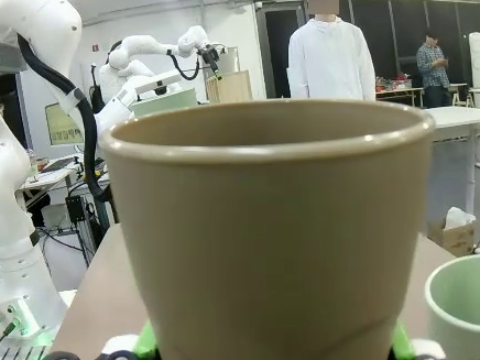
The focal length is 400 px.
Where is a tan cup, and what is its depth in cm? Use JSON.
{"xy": [272, 213], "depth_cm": 6.1}
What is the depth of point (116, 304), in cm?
57.7
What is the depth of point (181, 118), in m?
0.112
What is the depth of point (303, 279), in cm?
6.6
